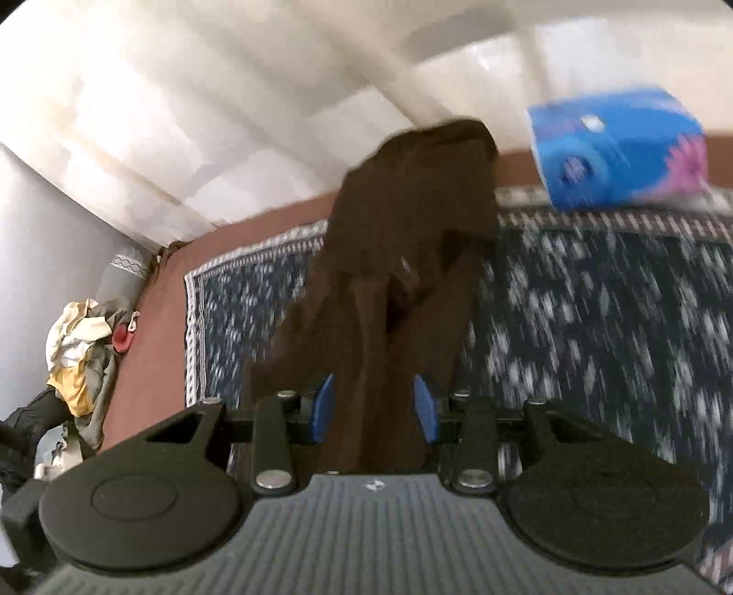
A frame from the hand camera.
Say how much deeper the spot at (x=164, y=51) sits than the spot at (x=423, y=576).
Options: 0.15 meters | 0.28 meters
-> 0.28 meters
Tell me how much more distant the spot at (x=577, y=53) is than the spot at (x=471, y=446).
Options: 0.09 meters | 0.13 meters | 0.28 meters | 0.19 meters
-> 0.13 meters
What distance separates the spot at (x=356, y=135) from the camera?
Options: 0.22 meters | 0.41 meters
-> 0.41 meters
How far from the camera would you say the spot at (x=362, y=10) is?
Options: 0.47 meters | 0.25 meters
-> 0.25 meters
